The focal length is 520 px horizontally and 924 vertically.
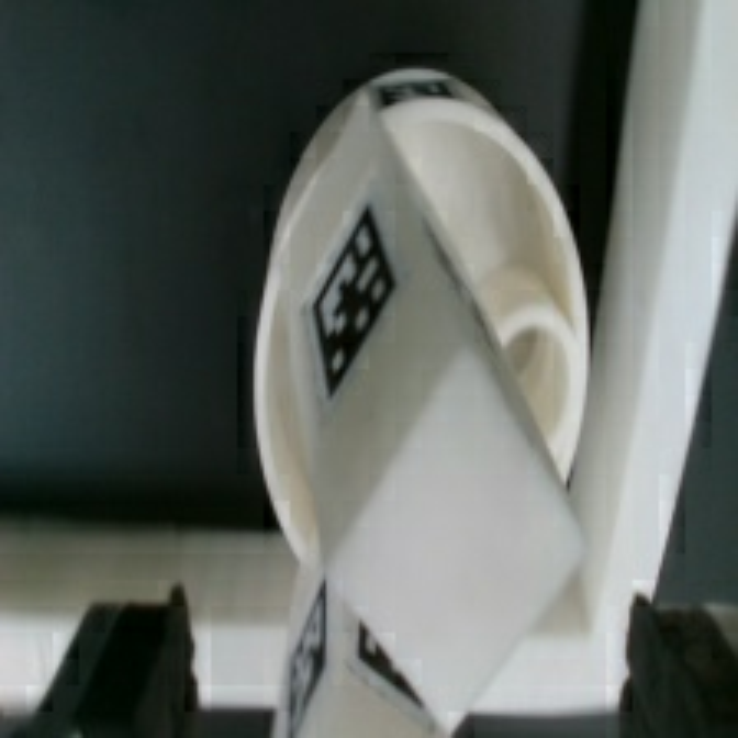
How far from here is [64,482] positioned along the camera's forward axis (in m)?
0.186

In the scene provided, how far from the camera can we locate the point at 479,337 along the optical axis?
91mm

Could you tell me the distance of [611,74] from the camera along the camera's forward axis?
169 millimetres

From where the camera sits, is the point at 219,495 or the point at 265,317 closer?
the point at 265,317

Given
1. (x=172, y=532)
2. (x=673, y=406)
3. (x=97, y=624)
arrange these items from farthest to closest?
(x=172, y=532) → (x=673, y=406) → (x=97, y=624)

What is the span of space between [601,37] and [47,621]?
0.665 ft

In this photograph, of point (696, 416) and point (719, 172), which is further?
point (696, 416)

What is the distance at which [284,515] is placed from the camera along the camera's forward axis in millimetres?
162

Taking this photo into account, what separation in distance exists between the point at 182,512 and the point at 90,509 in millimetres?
32

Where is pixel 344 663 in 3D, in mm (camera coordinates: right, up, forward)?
(-7, -41, 126)

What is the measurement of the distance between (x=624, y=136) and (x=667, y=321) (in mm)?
37

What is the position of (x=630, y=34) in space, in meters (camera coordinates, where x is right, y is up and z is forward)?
(0.082, 0.059, 0.167)

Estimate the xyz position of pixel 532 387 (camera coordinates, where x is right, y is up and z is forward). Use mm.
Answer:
(55, -5, 183)

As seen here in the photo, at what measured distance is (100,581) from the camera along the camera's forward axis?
17.4 centimetres

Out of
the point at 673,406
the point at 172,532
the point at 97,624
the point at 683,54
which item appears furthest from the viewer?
the point at 172,532

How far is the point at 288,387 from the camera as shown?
0.536ft

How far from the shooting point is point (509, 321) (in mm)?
157

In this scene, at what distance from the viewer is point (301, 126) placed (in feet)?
0.539

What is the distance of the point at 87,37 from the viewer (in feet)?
0.501

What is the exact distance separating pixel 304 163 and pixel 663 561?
0.582 ft

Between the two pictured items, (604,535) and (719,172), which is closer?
(719,172)

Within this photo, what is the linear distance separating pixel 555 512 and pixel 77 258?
0.499ft

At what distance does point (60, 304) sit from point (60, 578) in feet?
0.167
